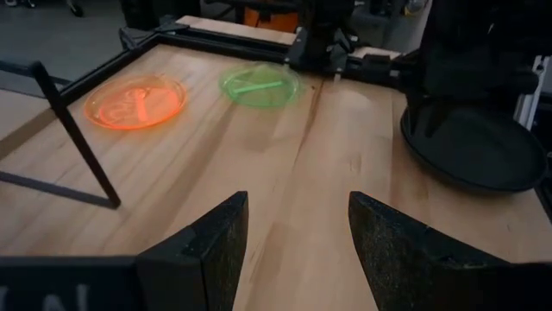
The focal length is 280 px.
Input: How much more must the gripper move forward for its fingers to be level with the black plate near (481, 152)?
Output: ~30.4 centimeters
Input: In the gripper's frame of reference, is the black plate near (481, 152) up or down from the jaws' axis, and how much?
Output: Down by 8.0 centimeters
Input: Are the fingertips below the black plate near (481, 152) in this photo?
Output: Yes
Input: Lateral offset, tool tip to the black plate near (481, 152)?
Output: Right by 30.0 centimeters
